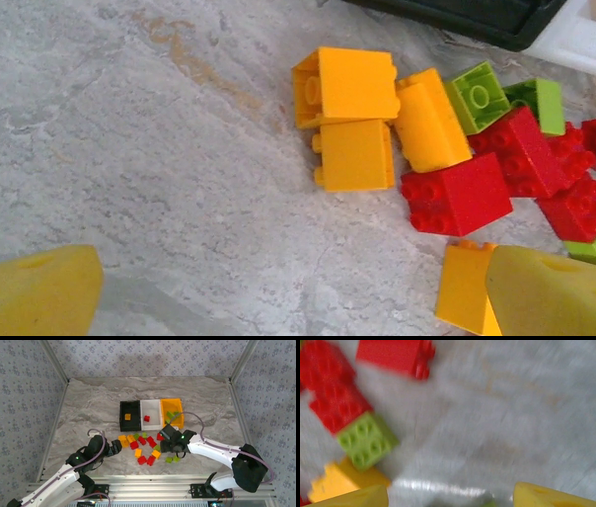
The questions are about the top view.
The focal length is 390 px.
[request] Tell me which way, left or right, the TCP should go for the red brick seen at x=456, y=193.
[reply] right
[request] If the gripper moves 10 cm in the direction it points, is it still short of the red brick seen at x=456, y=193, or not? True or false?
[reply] false
